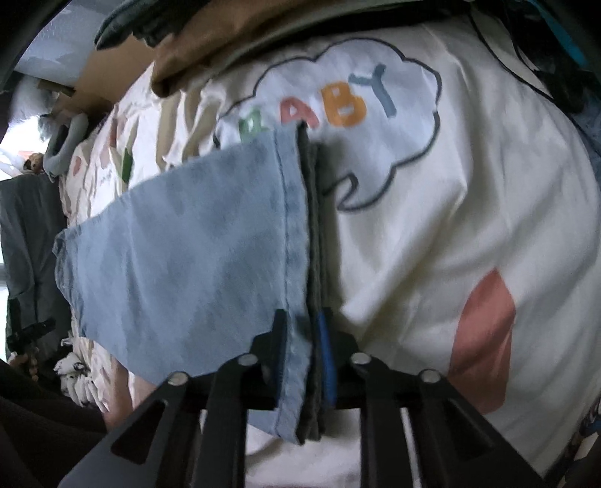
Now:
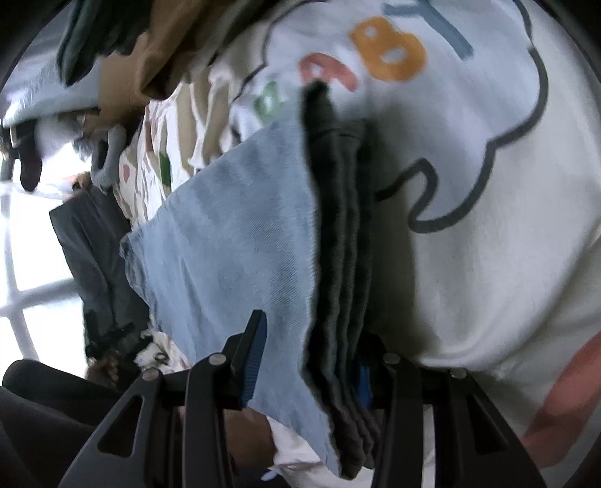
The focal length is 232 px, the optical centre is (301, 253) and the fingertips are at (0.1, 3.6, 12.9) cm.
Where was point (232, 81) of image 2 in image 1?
[223, 101]
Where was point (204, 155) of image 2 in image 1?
[183, 154]
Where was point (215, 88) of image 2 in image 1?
[206, 103]
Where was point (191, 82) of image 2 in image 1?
[186, 92]
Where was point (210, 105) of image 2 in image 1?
[198, 115]
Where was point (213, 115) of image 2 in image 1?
[200, 124]
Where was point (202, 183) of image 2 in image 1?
[176, 176]
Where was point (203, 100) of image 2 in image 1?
[190, 110]
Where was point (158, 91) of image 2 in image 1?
[163, 89]
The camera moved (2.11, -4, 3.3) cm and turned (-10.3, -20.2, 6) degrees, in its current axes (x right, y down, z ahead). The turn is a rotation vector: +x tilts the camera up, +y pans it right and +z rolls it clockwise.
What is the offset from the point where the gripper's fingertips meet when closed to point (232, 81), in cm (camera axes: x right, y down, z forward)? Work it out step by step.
Same point in image 1: (223, 101)
Lens distortion: too large to triangulate
Estimated depth ~ 12.7 cm
Right of the camera ~ -5.0 cm
Down from the camera ~ -12.4 cm
Offset = (right, down, depth) - fingertips = (-5.0, -12.4, 12.7) - (0.1, 3.6, 12.9) = (-5.1, -16.0, -0.2) cm
Between the fingers? no
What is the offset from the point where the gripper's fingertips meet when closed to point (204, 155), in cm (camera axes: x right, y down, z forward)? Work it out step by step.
Same point in image 1: (183, 154)
Lens distortion: too large to triangulate
Estimated depth ~ 15.5 cm
Right of the camera ~ -7.5 cm
Down from the camera ~ -7.5 cm
Offset = (right, down, depth) - fingertips = (-7.5, -7.5, 15.5) - (0.1, 3.6, 12.9) = (-7.6, -11.1, 2.6) cm
Between the fingers? no
